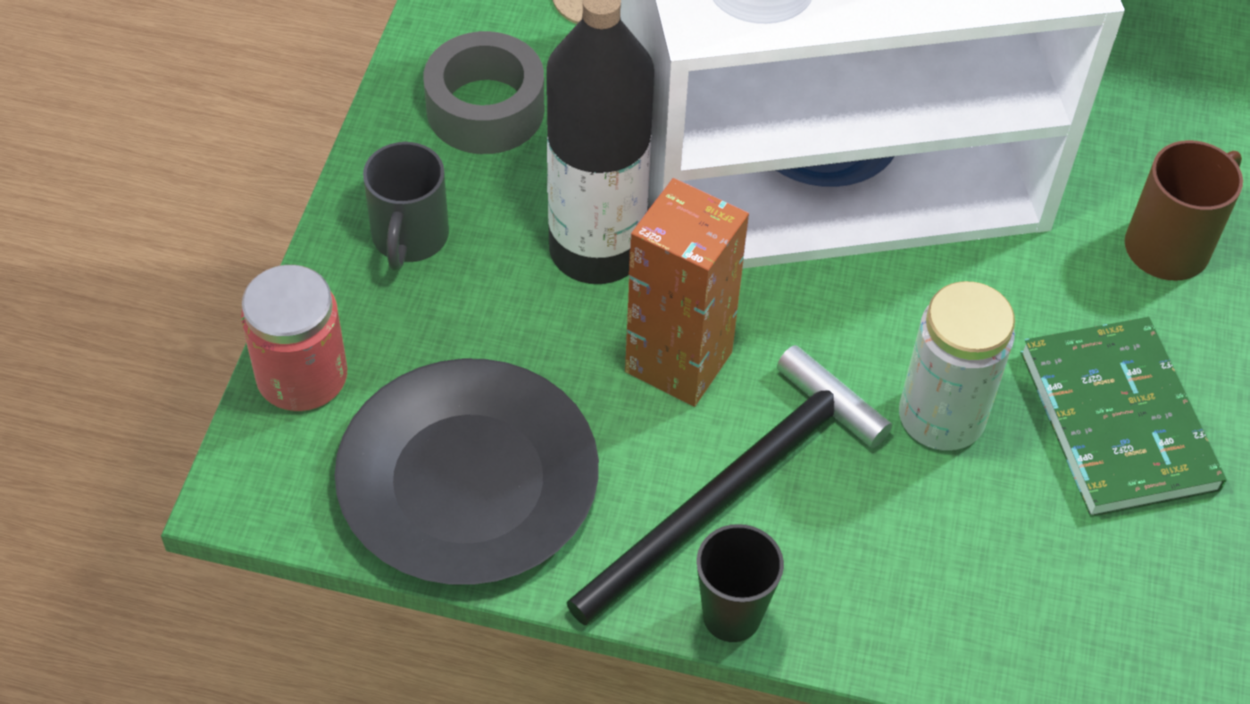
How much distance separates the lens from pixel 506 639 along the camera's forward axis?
2.414 m

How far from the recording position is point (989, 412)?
5.266 ft

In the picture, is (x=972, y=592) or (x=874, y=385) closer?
(x=972, y=592)

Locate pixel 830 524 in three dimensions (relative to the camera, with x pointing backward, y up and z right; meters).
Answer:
(-1.582, -0.143, 0.171)

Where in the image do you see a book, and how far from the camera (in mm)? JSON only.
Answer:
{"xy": [1121, 416], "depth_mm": 1626}

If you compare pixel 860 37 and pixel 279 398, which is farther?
pixel 279 398

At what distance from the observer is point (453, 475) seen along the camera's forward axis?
1.595 metres

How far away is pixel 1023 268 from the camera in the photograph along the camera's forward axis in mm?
1739

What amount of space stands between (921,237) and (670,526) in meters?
0.389

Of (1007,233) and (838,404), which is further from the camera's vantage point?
(1007,233)

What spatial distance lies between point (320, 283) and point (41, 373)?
3.921 feet

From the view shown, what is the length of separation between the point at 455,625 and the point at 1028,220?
1.005 metres

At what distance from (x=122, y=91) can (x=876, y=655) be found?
1.824 meters

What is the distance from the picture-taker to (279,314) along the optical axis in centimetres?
155.0

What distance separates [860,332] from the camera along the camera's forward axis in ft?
5.557

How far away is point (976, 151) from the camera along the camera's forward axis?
1.798 m

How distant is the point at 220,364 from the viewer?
264.1 cm

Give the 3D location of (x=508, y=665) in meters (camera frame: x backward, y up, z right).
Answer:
(-2.393, -0.392, -0.146)

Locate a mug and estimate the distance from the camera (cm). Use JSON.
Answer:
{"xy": [1178, 226], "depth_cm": 167.5}
